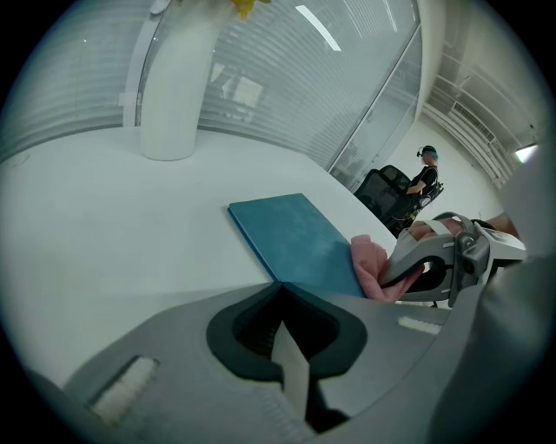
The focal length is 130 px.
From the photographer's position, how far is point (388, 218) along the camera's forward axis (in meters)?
0.837

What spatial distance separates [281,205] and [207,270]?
0.135m

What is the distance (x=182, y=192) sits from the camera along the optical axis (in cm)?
14.2

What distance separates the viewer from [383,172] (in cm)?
84.8

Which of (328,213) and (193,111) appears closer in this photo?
(193,111)

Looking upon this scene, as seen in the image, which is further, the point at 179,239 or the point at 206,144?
the point at 206,144

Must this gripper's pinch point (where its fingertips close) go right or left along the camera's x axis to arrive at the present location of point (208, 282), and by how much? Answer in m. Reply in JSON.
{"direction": "left", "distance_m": 0.064}

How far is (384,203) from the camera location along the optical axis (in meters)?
0.837

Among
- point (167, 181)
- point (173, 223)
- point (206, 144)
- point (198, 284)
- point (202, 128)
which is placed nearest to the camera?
point (198, 284)

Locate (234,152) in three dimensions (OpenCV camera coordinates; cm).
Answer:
(-10.2, -16.5, 29.0)

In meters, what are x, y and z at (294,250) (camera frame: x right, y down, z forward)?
(0.021, 0.036, 0.151)

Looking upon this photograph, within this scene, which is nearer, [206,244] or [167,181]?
[206,244]

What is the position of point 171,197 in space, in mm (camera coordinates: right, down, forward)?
(-125, -27, 130)

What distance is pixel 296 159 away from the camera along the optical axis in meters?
0.494

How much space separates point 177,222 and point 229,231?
56 millimetres

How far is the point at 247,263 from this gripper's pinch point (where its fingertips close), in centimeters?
4.1

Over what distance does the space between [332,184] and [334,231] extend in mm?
323

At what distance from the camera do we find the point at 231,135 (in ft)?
1.225

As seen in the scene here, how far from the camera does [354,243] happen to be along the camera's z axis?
7.09 inches

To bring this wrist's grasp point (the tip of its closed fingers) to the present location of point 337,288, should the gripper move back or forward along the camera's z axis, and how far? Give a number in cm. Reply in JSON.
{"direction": "forward", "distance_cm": 3.4}

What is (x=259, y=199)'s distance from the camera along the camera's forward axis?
0.185 meters

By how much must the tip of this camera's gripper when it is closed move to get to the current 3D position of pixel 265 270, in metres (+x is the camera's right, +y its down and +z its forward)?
(-0.020, -0.002, 0.015)

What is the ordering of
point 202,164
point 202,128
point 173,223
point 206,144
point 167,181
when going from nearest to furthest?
point 173,223
point 167,181
point 202,164
point 206,144
point 202,128

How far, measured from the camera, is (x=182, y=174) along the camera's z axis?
0.532ft

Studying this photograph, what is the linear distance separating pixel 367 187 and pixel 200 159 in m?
1.148

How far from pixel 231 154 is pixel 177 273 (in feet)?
0.879

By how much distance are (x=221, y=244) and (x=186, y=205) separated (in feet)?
0.213
